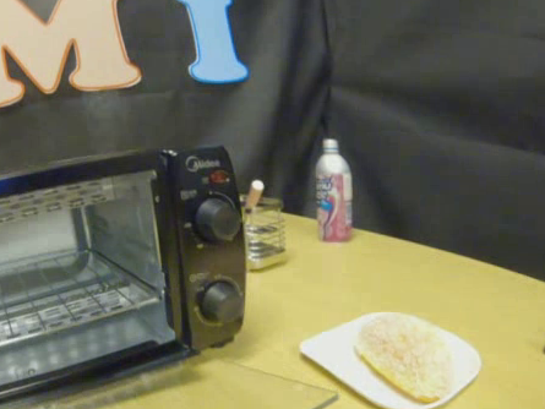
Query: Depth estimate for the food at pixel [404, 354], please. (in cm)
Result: 32 centimetres
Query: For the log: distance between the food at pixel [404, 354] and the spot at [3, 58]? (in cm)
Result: 80 centimetres
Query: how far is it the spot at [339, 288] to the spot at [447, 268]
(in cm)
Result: 20 centimetres
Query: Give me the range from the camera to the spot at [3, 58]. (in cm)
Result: 59 centimetres
